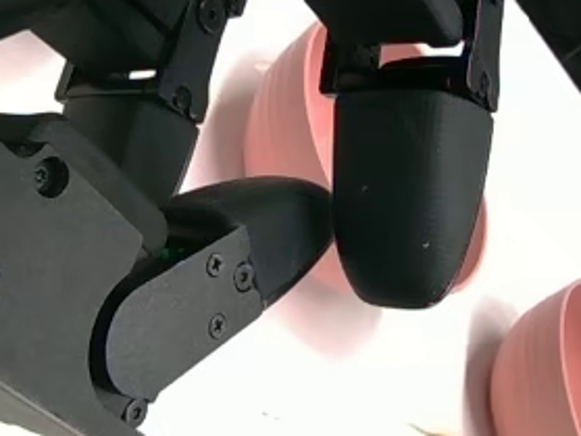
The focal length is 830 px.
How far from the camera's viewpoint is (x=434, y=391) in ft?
1.247

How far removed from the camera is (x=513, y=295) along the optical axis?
472 millimetres

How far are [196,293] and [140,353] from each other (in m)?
0.012

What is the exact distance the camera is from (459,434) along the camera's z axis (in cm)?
38.4

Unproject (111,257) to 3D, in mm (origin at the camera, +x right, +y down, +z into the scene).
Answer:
(-21, 4, 102)

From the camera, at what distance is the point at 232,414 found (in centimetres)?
28.5

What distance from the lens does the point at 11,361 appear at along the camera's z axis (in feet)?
0.303

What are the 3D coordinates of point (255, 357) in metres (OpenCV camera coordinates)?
(-0.011, 0.048, 0.301)

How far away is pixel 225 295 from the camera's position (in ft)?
0.401

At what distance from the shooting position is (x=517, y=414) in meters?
0.382

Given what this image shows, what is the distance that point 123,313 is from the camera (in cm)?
10.5

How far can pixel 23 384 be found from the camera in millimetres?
94

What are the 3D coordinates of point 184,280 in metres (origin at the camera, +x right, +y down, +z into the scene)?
(-0.014, 0.008, 0.114)

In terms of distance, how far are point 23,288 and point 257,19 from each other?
0.949 ft
